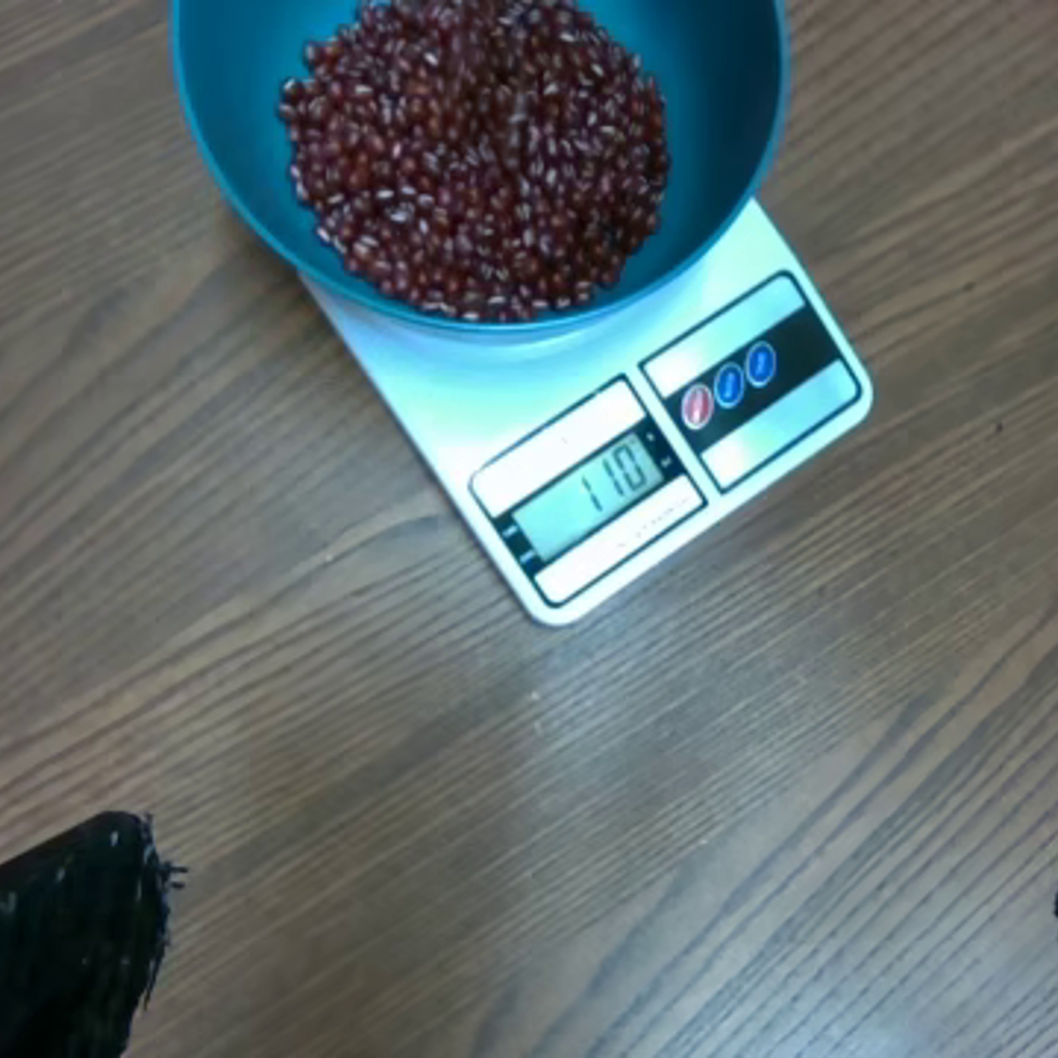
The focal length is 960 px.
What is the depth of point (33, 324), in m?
0.33
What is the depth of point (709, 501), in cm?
34.2
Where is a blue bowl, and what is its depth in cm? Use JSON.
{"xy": [224, 72], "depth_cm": 26.8}
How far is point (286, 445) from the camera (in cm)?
33.9
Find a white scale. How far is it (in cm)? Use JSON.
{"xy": [603, 430], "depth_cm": 33.4}
